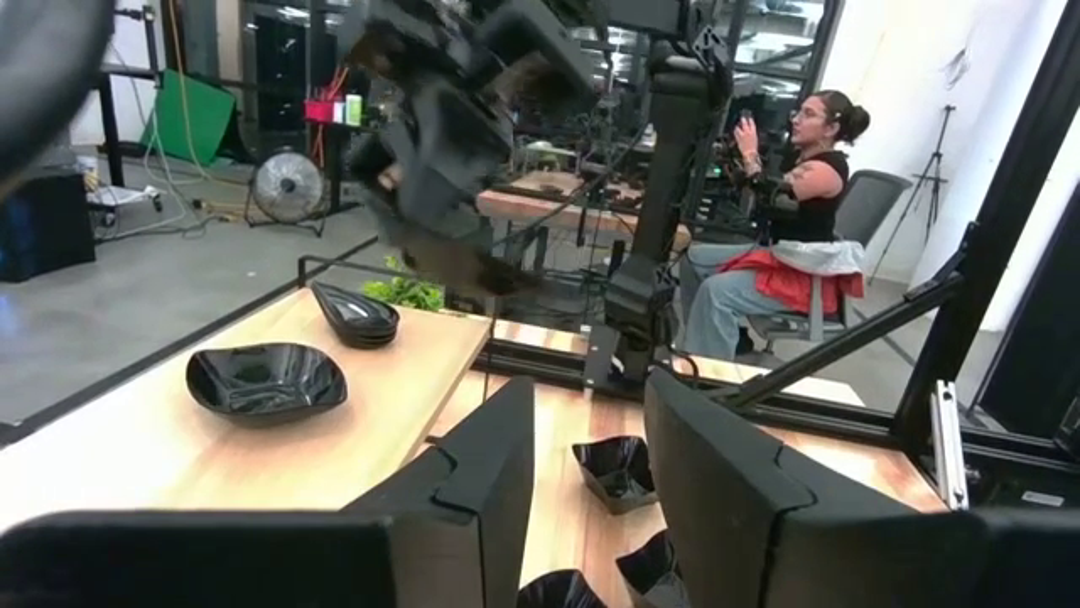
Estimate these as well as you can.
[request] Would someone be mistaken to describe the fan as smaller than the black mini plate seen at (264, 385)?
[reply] Yes
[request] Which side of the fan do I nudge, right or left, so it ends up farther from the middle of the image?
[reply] Right
